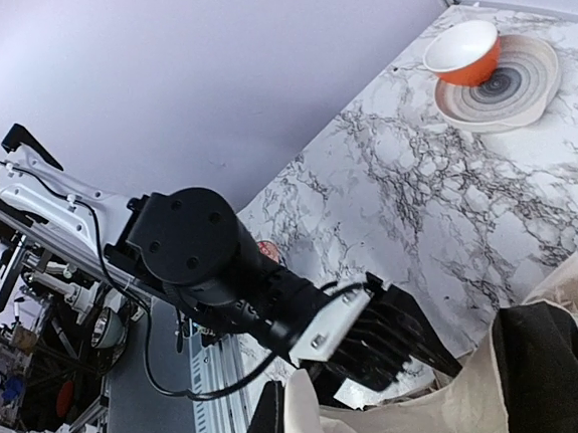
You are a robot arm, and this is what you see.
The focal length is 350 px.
[INFO] measured depth of the spot at pixel (291, 146): 29 in
[INFO] line length the spot at pixel (447, 164) to the spot at pixel (73, 360): 138 in
[INFO] measured depth of the spot at pixel (456, 150): 16 in
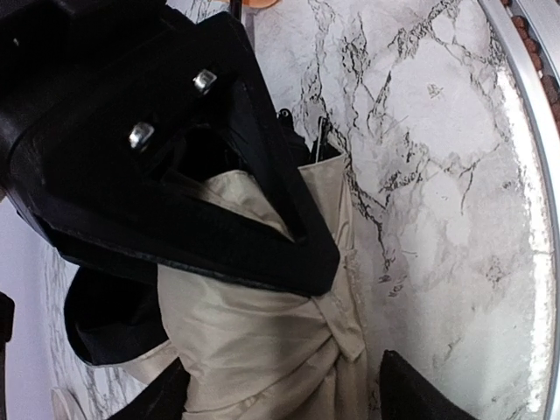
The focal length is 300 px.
[INFO] measured depth of the spot at pixel (349, 94): 5 in
[INFO] line length the spot at pixel (314, 45) to the spot at pixel (302, 306): 5 in
[INFO] measured depth of the spot at pixel (314, 45): 5 in
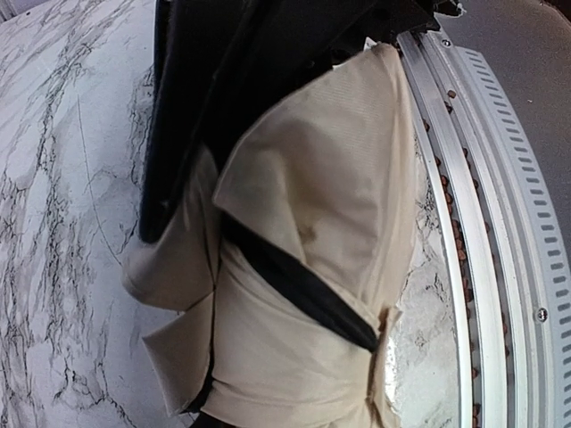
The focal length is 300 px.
[INFO] measured depth of the spot at pixel (173, 278): 2 in
[INFO] line length the spot at pixel (173, 278) to the spot at pixel (411, 390): 6 in
[INFO] measured depth of the spot at pixel (411, 390): 6 in
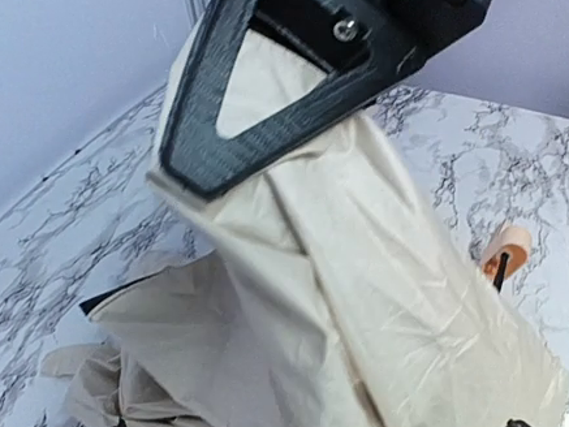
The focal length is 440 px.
[INFO] measured depth of the spot at pixel (219, 421): 7 in
[INFO] line length the spot at pixel (307, 216) to the spot at pixel (100, 133): 24 in
[INFO] measured depth of the spot at pixel (307, 216): 5 in
